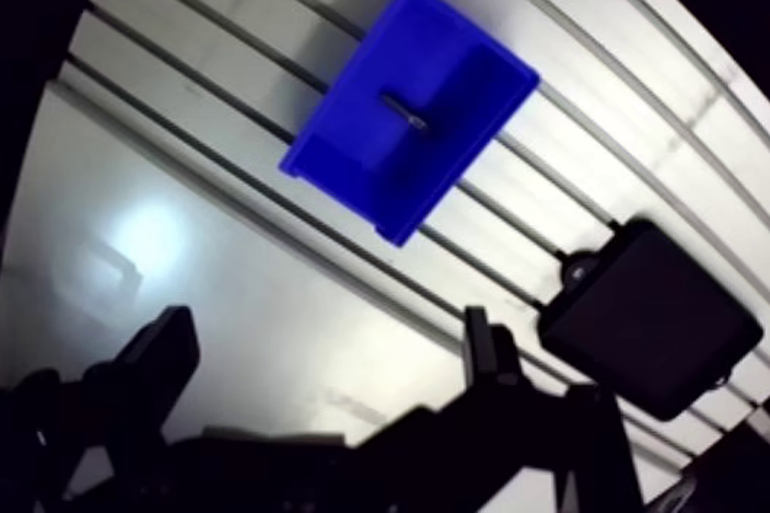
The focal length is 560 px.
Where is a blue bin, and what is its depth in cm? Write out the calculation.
Position in the image: (429, 70)
Edges: (343, 71), (468, 163)
Span in the image = √((468 - 343)² + (163 - 71)²) = 155 px
True span ≈ 9.9 cm
Distance = focal length × true span / span in the image = 560 × 9.9 / 155 = 35.8 cm
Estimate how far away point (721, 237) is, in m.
0.451
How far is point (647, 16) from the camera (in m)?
0.374
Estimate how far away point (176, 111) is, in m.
0.412
